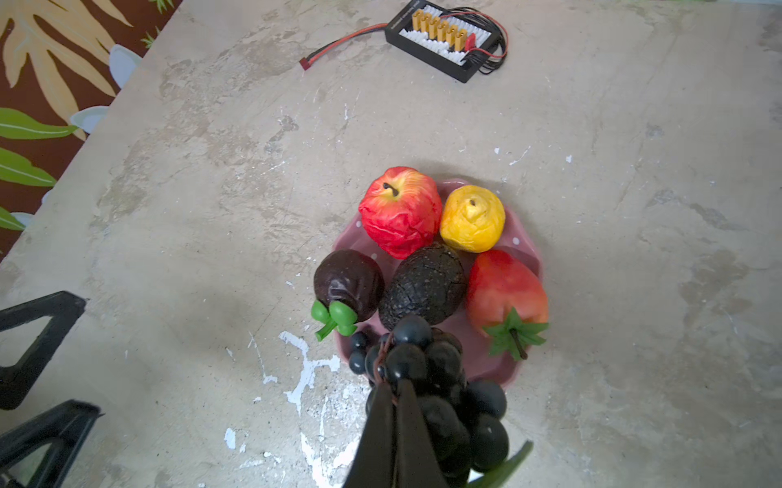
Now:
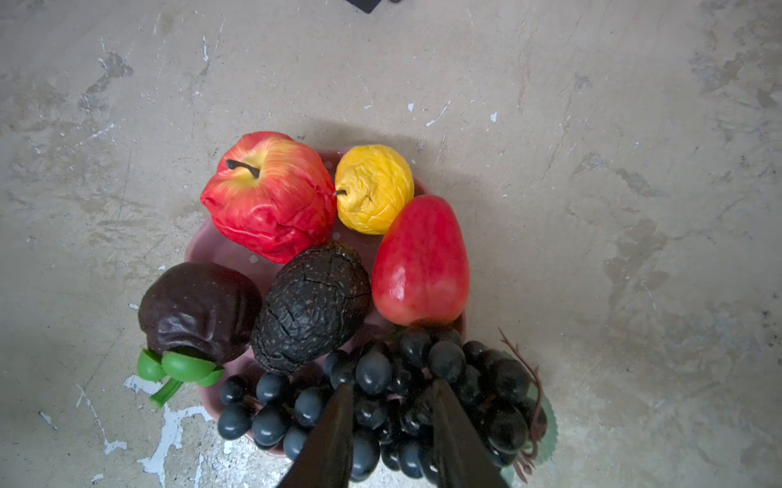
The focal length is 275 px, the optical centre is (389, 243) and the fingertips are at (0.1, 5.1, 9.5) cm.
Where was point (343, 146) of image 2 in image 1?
[442, 179]
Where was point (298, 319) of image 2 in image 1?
[419, 292]
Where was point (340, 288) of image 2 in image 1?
[447, 275]
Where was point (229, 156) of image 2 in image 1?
[382, 181]
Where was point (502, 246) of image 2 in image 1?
[576, 263]
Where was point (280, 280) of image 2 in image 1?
[405, 266]
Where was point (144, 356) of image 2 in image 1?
[317, 304]
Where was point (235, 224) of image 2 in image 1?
[382, 224]
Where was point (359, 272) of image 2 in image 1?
[460, 267]
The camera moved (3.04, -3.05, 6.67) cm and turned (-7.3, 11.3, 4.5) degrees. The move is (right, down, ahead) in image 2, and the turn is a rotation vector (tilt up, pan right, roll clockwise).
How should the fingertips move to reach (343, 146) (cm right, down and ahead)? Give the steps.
Match in image 1: (442, 179)
Lens distortion: small
Corrected for the turn = (442, 179) rotated by (7.3, -11.3, -4.5) degrees = (381, 140)
Parallax in x = 381 - 343 = 38 px
Pixels from centre = 381 - 389 = -8 px
Depth = (focal length * move right - pixels from centre * move ahead) / parallax = (275 * 3.04 - (-8) * 6.67) / 38 = (836 - (-53.36)) / 38 = 889.36 / 38 = 23.4 cm
Right of the camera: about -3.9 cm
Down from the camera: about -7.7 cm
Offset = (right, down, depth) - fingertips = (-3.9, -7.7, 23.4) - (0.1, 5.1, 9.5) = (-4.0, -12.8, 13.9) cm
Between the fingers? no
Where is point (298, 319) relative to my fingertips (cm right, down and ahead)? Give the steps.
Match in image 1: (419, 292)
Lens distortion: small
Corrected for the turn = (419, 292) rotated by (7.3, -11.3, -4.5) degrees = (367, 256)
Parallax in x = 367 - 298 = 69 px
Pixels from centre = 367 - 389 = -22 px
Depth = (focal length * move right - pixels from centre * move ahead) / parallax = (275 * 3.04 - (-22) * 6.67) / 69 = (836 - (-146.74)) / 69 = 982.74 / 69 = 14.2 cm
Right of the camera: about -4.7 cm
Down from the camera: about 3.7 cm
Offset = (right, down, depth) - fingertips = (-4.7, 3.7, 14.2) - (0.1, 5.1, 9.5) = (-4.8, -1.4, 4.7) cm
Between the fingers? no
